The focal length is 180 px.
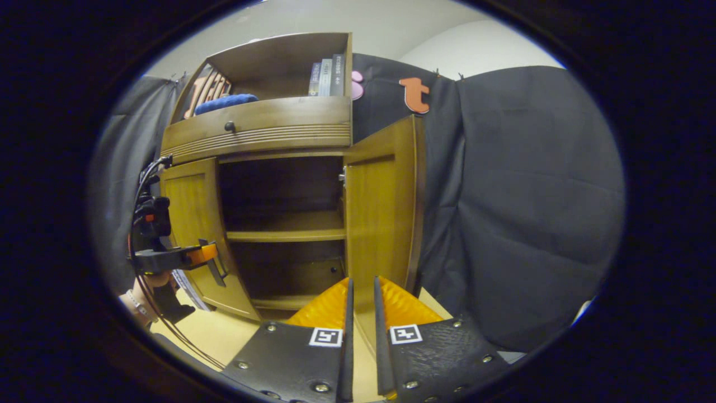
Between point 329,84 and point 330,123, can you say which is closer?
point 330,123

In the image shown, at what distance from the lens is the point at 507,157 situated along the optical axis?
0.60m

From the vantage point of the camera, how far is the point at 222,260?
0.990 feet

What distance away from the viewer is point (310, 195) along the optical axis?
67.8 cm

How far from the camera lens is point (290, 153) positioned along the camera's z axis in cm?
34.9

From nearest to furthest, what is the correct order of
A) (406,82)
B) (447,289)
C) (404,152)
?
(404,152) → (406,82) → (447,289)

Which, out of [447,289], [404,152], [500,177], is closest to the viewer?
[404,152]

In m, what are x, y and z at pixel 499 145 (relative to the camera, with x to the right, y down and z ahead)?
(0.696, -0.335, 0.633)

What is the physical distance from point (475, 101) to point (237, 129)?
3.755ft

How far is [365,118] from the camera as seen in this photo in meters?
0.79

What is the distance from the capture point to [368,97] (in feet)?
2.50

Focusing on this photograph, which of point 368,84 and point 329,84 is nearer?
point 329,84

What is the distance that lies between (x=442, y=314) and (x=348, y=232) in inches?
19.48

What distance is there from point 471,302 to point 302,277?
1008 millimetres

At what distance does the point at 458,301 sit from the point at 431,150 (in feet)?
3.63

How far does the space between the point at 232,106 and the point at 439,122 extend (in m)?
0.96

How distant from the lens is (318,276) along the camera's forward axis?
0.67m

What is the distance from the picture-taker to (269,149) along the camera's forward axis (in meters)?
0.33

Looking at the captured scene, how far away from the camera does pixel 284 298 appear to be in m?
0.50

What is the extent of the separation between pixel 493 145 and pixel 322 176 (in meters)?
0.85

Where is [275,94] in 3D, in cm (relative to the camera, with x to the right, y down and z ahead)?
(-36.8, -55.7, 58.7)

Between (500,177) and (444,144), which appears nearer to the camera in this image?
(500,177)

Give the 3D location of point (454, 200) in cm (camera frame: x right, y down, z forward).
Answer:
(55.1, -3.7, 92.6)
